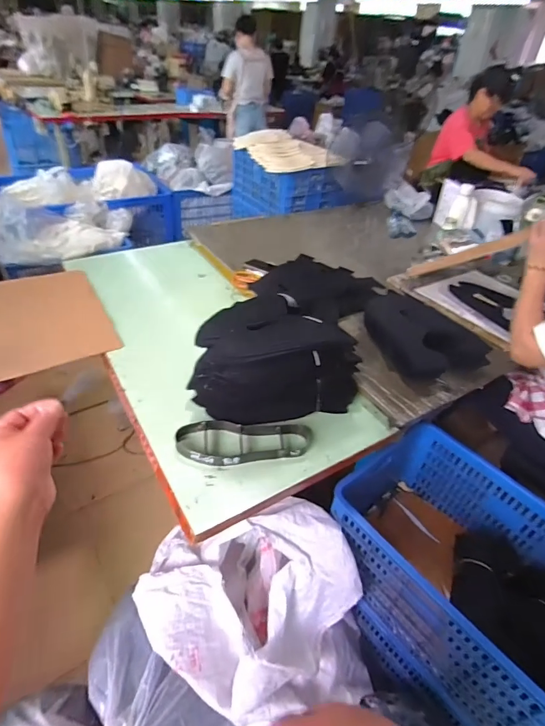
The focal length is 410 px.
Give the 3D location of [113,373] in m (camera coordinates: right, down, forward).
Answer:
(-0.411, 0.027, 1.055)

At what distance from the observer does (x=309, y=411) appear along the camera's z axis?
0.951 meters

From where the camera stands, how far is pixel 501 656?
74.9cm

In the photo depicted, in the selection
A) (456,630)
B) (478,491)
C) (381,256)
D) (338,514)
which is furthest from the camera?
(381,256)

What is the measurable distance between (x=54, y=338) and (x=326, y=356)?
0.823 meters

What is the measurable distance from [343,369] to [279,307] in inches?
8.03

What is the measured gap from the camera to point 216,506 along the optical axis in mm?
789

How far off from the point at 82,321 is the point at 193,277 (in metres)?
0.394

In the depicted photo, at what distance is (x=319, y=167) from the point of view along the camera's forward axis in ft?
6.741

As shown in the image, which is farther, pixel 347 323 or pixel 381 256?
pixel 381 256

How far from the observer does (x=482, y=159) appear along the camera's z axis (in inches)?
86.12

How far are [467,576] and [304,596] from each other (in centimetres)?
41.3

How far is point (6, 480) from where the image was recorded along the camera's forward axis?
0.362 m

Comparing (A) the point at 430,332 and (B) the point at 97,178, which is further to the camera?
(B) the point at 97,178

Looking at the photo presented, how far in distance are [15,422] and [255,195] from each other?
7.115 feet

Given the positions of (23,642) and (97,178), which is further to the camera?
(97,178)

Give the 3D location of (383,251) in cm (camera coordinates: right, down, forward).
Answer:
(46.7, -46.9, 172.0)

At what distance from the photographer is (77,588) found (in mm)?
1447

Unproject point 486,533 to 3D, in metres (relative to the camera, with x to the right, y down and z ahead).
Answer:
(0.552, 0.441, 1.053)

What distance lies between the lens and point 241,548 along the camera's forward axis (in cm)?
117.4

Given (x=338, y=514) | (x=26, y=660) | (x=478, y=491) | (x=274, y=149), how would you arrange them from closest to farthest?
(x=338, y=514)
(x=478, y=491)
(x=26, y=660)
(x=274, y=149)

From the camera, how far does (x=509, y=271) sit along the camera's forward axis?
5.118 ft

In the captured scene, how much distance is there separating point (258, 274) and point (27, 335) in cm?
72.3
